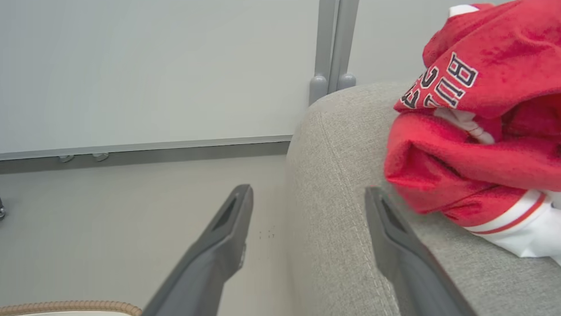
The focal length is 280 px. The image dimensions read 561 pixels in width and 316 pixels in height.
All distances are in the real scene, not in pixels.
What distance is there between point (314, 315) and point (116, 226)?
20.91 inches

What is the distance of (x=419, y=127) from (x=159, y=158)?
73.3 centimetres

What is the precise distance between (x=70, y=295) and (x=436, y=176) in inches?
24.54

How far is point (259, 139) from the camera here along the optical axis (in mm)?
730

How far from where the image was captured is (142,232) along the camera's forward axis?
60.1cm

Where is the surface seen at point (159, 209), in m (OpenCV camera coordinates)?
(-0.270, 0.116, 0.645)

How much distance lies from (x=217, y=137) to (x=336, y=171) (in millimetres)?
488

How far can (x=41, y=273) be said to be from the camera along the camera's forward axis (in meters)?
0.534

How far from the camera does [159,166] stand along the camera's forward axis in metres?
0.753

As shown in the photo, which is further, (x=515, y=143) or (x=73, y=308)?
(x=73, y=308)

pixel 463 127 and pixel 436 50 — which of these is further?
pixel 436 50

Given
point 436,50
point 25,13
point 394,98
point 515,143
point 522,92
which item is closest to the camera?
point 522,92

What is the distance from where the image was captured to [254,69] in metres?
0.612

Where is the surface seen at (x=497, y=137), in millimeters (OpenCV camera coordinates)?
(130, -12, 160)

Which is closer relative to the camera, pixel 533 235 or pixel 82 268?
pixel 533 235

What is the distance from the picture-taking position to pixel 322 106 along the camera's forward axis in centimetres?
36.9

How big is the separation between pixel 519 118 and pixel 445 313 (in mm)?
152

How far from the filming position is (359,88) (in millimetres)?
376

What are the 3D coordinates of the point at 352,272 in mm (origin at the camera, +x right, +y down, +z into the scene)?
(55, 87, 209)

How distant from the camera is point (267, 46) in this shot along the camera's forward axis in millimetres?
585

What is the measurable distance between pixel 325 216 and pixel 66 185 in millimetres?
717

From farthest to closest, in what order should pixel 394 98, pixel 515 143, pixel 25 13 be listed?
pixel 25 13 > pixel 394 98 > pixel 515 143

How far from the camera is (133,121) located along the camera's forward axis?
66.2 centimetres
